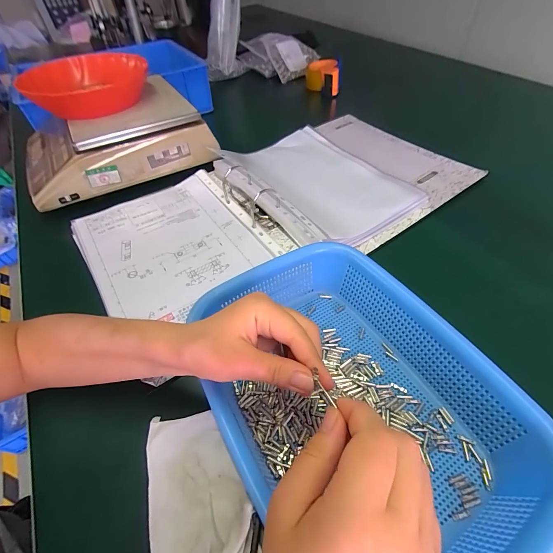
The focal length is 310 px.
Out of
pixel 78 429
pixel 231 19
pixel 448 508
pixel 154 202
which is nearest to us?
pixel 448 508

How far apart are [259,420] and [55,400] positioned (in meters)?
0.213

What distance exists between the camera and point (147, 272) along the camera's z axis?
41.5 centimetres

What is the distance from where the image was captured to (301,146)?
0.614 metres

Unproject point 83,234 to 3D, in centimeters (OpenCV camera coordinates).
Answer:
(-29.0, -6.4, 46.2)

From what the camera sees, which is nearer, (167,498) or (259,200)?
(167,498)

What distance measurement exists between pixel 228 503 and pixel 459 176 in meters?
0.588

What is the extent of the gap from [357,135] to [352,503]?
2.265 feet

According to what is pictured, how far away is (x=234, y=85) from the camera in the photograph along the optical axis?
914 mm

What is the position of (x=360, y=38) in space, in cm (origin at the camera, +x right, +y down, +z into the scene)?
(28.0, -79.5, 101.0)

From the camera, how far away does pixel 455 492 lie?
253 millimetres

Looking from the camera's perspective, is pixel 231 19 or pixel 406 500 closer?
pixel 406 500

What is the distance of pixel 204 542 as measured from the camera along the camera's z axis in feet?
0.766

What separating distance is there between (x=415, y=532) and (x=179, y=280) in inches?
13.70

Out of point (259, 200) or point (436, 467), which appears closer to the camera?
point (436, 467)

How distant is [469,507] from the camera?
245 mm

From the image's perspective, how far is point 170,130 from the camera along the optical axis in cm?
50.4

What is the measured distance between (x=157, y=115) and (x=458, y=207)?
520 millimetres

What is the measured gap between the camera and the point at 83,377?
28.7 centimetres

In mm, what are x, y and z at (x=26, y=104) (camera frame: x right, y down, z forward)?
(-445, -308, 544)

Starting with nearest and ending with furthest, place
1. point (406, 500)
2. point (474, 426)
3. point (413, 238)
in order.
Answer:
point (406, 500), point (474, 426), point (413, 238)

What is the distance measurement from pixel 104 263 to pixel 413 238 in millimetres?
446

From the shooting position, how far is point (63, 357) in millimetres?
268
